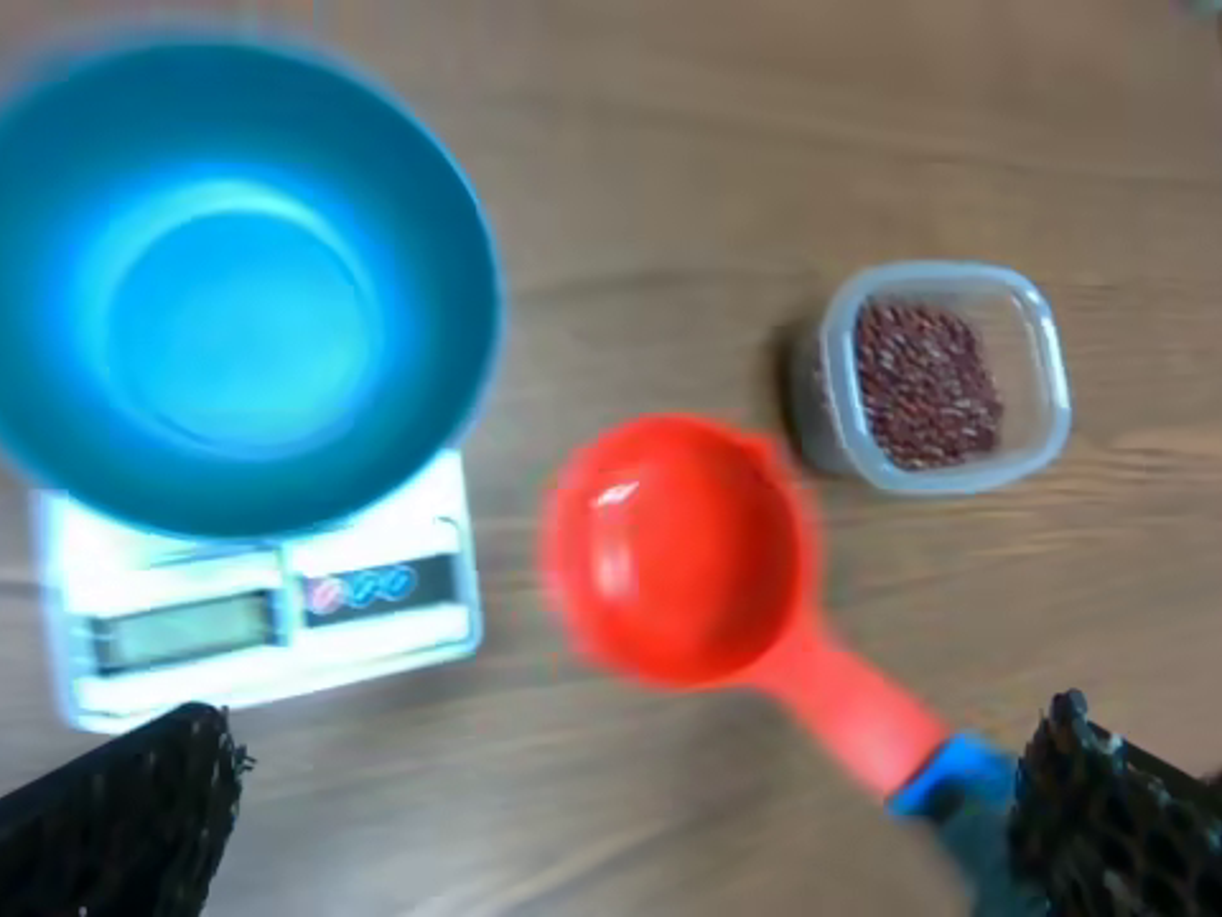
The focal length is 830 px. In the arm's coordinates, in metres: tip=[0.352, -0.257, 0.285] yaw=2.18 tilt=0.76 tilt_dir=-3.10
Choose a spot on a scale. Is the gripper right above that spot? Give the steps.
Scale: pixel (222, 622)
Spot straight below the gripper: (333, 638)
Gap right in the picture: about -0.042 m
Gap up in the picture: about 0.006 m
Picture right, in the arm's axes = (cos(yaw), sin(yaw)) = (cos(2.18), sin(2.18)) = (-0.572, 0.820)
Picture up, in the arm's axes = (-sin(yaw), cos(yaw)) = (-0.820, -0.572)
Move = gap right * picture right + gap up * picture up = -0.042 * (-0.572, 0.820) + 0.006 * (-0.820, -0.572) = (0.019, -0.038) m
Target = tip + move = (0.352, -0.257) + (0.019, -0.038) = (0.371, -0.295) m
Distance to move = sqrt(0.019^2 + (-0.038)^2) = 0.042 m
Lined up (within 0.02 m)? 0.042 >= 0.02, so no
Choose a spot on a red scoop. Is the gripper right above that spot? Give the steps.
Red scoop: pixel (681, 543)
Spot straight below the gripper: (333, 638)
Gap right in the picture: about 0.057 m
Gap up in the picture: about 0.031 m
Picture right, in the arm's axes = (cos(yaw), sin(yaw)) = (cos(2.18), sin(2.18)) = (-0.572, 0.820)
Picture up, in the arm's axes = (-sin(yaw), cos(yaw)) = (-0.820, -0.572)
Move = gap right * picture right + gap up * picture up = 0.057 * (-0.572, 0.820) + 0.031 * (-0.820, -0.572) = (-0.058, 0.029) m
Target = tip + move = (0.352, -0.257) + (-0.058, 0.029) = (0.294, -0.228) m
Distance to move = sqrt((-0.058)^2 + 0.029^2) = 0.065 m
Lined up (within 0.02 m)? 0.065 >= 0.02, so no
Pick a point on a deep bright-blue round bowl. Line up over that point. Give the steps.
Deep bright-blue round bowl: pixel (217, 291)
Spot straight below the gripper: (333, 638)
Gap right in the picture: about -0.054 m
Gap up in the picture: about 0.133 m
Picture right, in the arm's axes = (cos(yaw), sin(yaw)) = (cos(2.18), sin(2.18)) = (-0.572, 0.820)
Picture up, in the arm's axes = (-sin(yaw), cos(yaw)) = (-0.820, -0.572)
Move = gap right * picture right + gap up * picture up = -0.054 * (-0.572, 0.820) + 0.133 * (-0.820, -0.572) = (-0.078, -0.120) m
Target = tip + move = (0.352, -0.257) + (-0.078, -0.120) = (0.274, -0.377) m
Distance to move = sqrt((-0.078)^2 + (-0.120)^2) = 0.143 m
Lined up before the move (within 0.02 m)? 0.143 >= 0.02, so no
